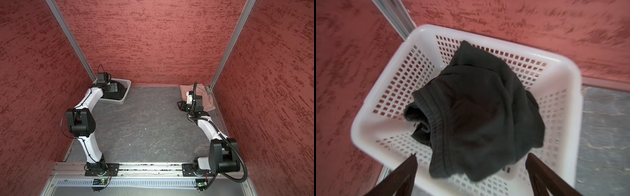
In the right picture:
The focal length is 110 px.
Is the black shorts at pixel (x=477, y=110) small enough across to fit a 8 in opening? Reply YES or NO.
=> NO
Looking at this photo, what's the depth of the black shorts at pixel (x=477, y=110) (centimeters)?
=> 19.3 cm
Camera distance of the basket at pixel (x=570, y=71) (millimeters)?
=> 189 mm
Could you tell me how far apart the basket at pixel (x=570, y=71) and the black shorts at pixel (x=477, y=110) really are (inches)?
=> 6.8 in
